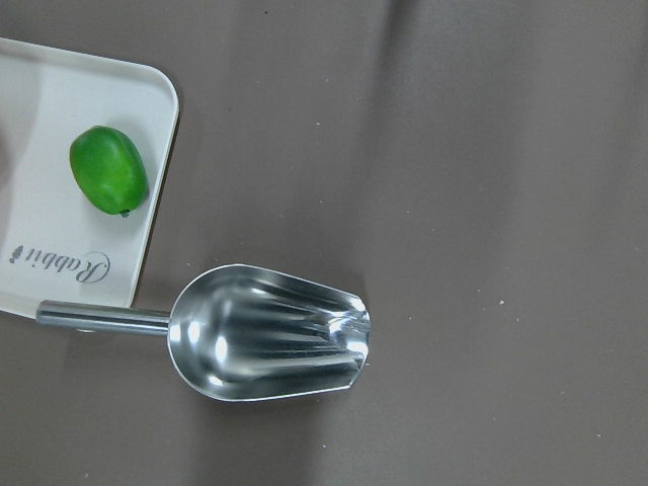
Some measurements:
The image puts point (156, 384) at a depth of 378 millimeters.
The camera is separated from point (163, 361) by 379 millimeters.
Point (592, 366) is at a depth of 354 millimeters.
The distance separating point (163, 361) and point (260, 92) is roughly 235 millimeters.
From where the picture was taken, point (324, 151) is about 381 millimeters away.
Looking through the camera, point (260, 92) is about 389 millimeters away.
